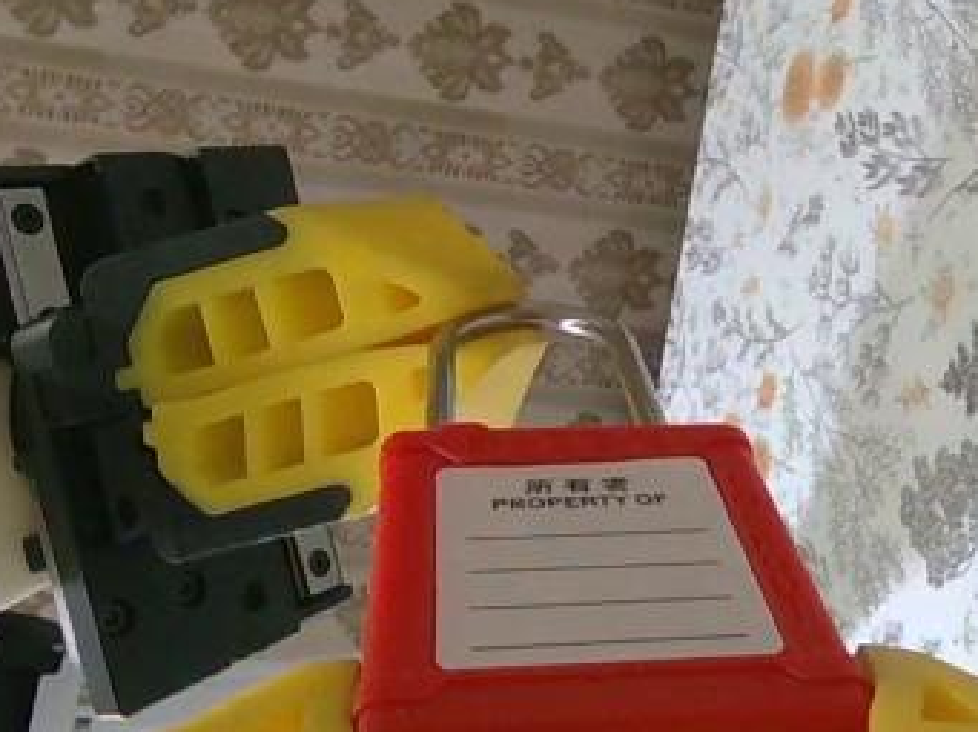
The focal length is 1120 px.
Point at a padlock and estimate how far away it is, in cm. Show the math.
Pixel: (595, 604)
Edges: (367, 623), (820, 604)
Size in pixels = √((820 − 367)² + (623 − 604)²) = 453 px
Real size ≈ 3.6 cm
Distance from the camera = focal length × real size / size in pixels = 1120 × 3.6 / 453 = 8.9 cm
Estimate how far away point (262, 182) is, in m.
0.235
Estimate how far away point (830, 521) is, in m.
0.513
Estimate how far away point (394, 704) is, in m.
0.079
